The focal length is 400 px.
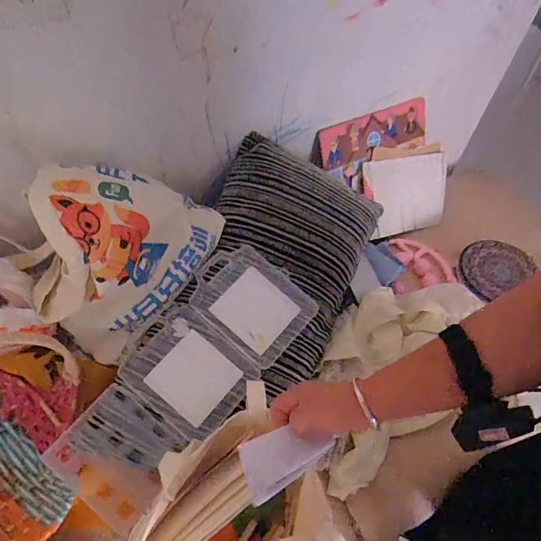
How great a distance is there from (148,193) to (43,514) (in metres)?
0.509

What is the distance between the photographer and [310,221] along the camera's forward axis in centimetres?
77.1

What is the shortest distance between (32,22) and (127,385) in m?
0.494

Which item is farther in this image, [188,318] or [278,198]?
[278,198]

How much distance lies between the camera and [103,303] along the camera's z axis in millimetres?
627

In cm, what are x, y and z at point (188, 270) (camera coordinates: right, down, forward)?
(-13.5, 0.4, 67.5)

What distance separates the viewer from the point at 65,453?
565 mm

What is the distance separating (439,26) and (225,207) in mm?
639

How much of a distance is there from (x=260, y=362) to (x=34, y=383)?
1.204 ft

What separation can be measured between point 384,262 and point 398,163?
0.267 m

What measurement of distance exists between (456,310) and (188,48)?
732 millimetres

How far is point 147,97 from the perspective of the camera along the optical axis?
0.729 m

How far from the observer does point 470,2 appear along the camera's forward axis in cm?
94.2

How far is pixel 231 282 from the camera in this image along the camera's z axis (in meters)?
0.709

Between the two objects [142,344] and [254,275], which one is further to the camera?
[254,275]

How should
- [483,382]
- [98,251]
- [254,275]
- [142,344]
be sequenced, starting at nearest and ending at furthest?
[483,382], [98,251], [142,344], [254,275]

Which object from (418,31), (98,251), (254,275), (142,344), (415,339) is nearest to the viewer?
(98,251)

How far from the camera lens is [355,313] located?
830mm

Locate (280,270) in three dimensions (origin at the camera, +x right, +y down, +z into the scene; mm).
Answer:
(18, 5, 724)

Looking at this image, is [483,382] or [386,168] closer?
[483,382]

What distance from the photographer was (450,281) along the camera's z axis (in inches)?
37.94

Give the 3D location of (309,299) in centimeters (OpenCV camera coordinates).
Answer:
(6.8, 5.7, 71.9)

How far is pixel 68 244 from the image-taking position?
526mm
